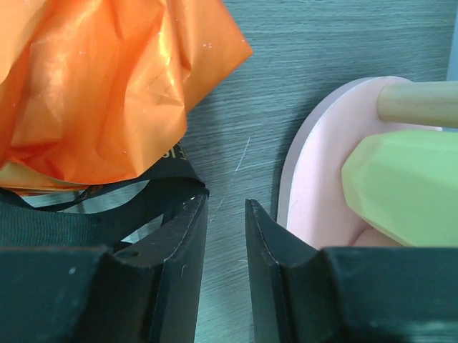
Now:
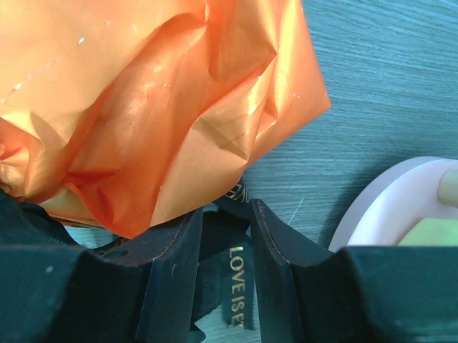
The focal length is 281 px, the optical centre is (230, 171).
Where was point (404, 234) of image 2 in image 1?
[349, 155]
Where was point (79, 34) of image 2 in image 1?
out of view
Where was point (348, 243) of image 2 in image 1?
[295, 170]
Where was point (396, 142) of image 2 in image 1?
[336, 69]
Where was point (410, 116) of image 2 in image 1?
[346, 40]
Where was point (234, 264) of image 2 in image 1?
hidden
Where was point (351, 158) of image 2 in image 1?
[292, 92]
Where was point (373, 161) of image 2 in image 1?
[314, 91]
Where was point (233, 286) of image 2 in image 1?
hidden
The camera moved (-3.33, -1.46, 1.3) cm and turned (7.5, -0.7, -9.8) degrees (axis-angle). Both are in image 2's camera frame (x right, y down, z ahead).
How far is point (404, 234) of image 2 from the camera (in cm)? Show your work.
In image 1: (349, 155)
Lens distortion: small
Corrected for the turn = (349, 155) rotated by (-7.5, 0.7, 9.8) degrees = (352, 213)
Disparity in x = 352 - 404 = -52 px
Pixels from centre = 352 - 230 = 122 px
Depth = (focal length · move right - pixels from centre · move ahead) / disparity = (281 · (-3.33) - 122 · 1.3) / (-52) = (-935.73 - 158.6) / (-52) = -1094.33 / (-52) = 21.0 cm
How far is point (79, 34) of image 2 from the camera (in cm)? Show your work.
In image 1: out of view, so can't triangulate
Depth by eye ≈ 8.9 cm
